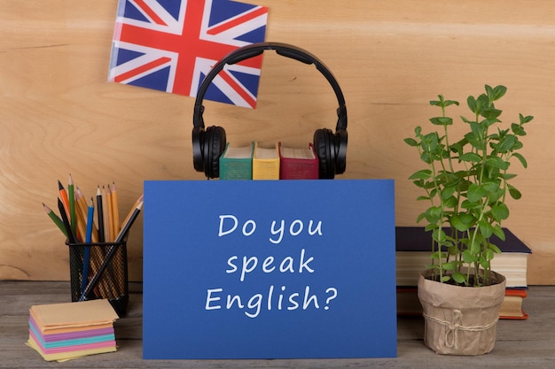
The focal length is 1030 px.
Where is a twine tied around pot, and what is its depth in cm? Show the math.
Pixel: (457, 326)
Endpoints: (424, 318), (492, 326)
Span in pixels = sqrt((492 - 424)**2 + (326 - 318)**2) = 68 px
True span ~ 8.0 cm
Distance from the camera = focal length * true span / span in pixels = 1030 * 8.0 / 68 = 121.2 cm
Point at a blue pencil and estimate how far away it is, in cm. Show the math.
Pixel: (87, 250)
Endpoints: (82, 300), (91, 197)
Span in pixels = sqrt((91 - 82)**2 + (300 - 197)**2) = 103 px
True span ~ 13.3 cm
Distance from the camera = focal length * true span / span in pixels = 1030 * 13.3 / 103 = 133.0 cm
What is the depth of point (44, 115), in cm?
146.4
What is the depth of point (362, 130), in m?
1.465
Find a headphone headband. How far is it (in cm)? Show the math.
Pixel: (258, 51)
Endpoints: (207, 74), (332, 74)
Span in pixels = 332 - 207 = 125 px
True span ~ 15.6 cm
Distance from the camera = focal length * true span / span in pixels = 1030 * 15.6 / 125 = 128.5 cm
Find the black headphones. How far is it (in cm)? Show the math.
Pixel: (217, 138)
Endpoints: (192, 117), (345, 117)
Span in pixels = 345 - 192 = 153 px
True span ~ 19.0 cm
Distance from the camera = focal length * true span / span in pixels = 1030 * 19.0 / 153 = 127.9 cm
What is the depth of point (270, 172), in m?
1.254
